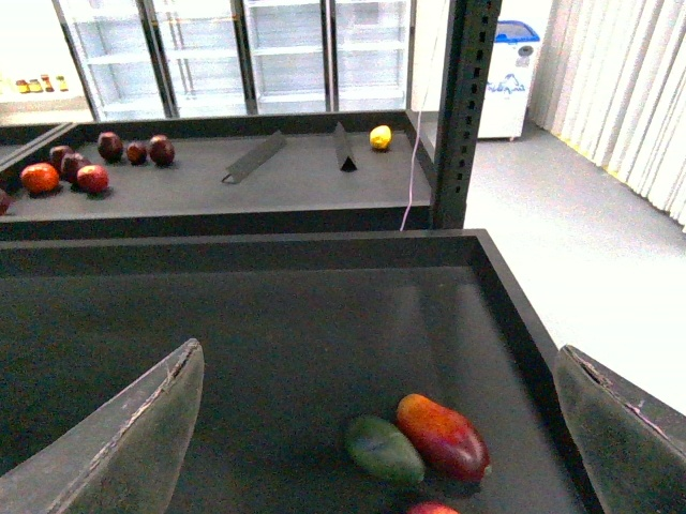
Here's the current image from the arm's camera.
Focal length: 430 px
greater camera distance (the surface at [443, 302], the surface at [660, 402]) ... the surface at [443, 302]
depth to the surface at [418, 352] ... 0.653m
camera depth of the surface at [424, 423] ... 0.489m
